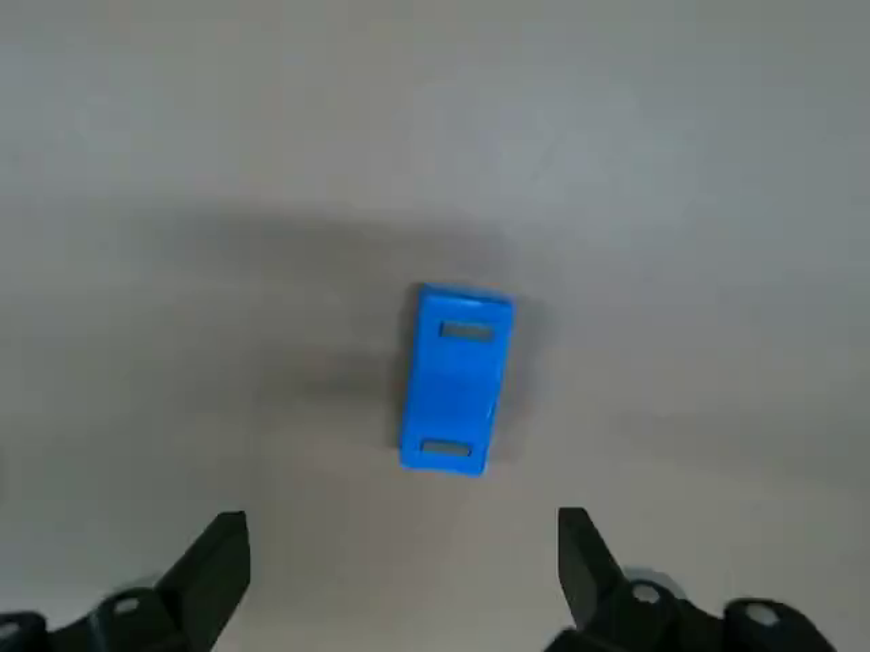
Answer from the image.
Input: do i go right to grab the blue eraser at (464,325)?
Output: Yes
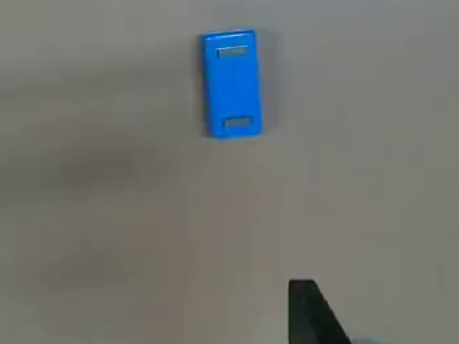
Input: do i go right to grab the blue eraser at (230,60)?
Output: Yes
